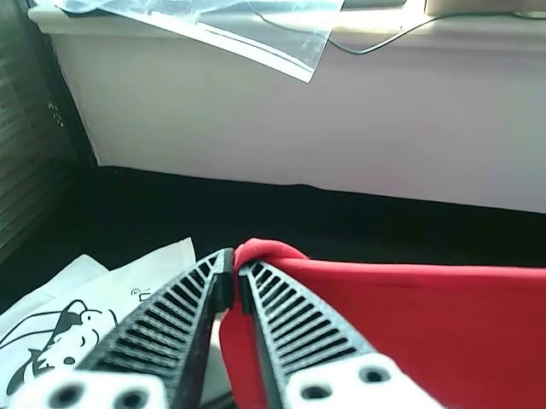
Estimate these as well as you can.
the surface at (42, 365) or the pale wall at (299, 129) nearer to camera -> The surface at (42, 365).
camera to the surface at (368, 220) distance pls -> 59.6 cm.
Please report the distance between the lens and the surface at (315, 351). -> 8.7 cm.
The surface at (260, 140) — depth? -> 62.6 cm.
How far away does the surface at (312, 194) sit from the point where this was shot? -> 64.7 cm.
